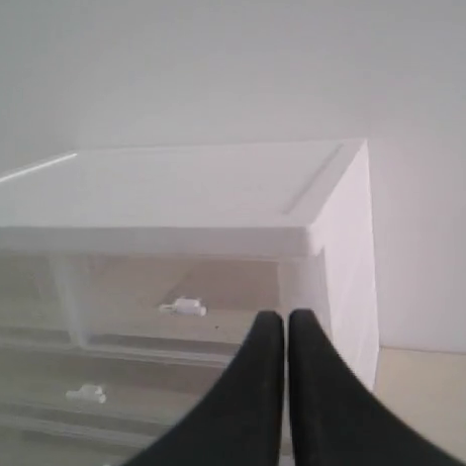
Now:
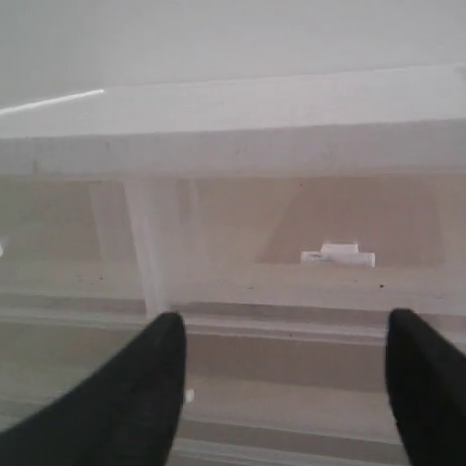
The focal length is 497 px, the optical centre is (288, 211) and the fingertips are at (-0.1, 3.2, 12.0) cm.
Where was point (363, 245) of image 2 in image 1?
[204, 299]
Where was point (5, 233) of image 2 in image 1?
out of view
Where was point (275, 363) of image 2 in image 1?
[158, 377]
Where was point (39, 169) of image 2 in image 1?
out of view
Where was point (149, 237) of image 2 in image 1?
[69, 291]
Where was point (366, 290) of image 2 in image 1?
[207, 329]
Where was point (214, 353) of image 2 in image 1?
[119, 370]
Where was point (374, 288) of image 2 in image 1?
[212, 328]
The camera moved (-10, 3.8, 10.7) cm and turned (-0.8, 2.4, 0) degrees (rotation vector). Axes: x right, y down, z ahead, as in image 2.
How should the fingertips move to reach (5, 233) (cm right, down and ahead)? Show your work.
Same point in image 1: out of view, so can't triangulate
Depth ≈ 25.0 cm
Right of the camera = (x − centre x) × depth ÷ focal length = (5 − 288) × 25.0 ÷ 497 = -14.2 cm
Down from the camera = (y − centre y) × depth ÷ focal length = (233 − 211) × 25.0 ÷ 497 = 1.1 cm
From the fingertips = (right, down, depth) − fingertips = (-14.2, 1.1, 25.0) − (-0.1, 3.2, 12.0) = (-14.1, -2.1, 13.0) cm
Would the fingertips close on that exact spot? no
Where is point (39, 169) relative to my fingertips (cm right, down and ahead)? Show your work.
Same point in image 1: out of view, so can't triangulate
Depth ≈ 22.5 cm
Right of the camera ≈ -11.1 cm
Down from the camera ≈ -1.9 cm
From the fingertips = (right, down, depth) − fingertips = (-11.1, -1.9, 22.5) − (-0.1, 3.2, 12.0) = (-11.0, -5.1, 10.5) cm
Would the fingertips close on that exact spot? no
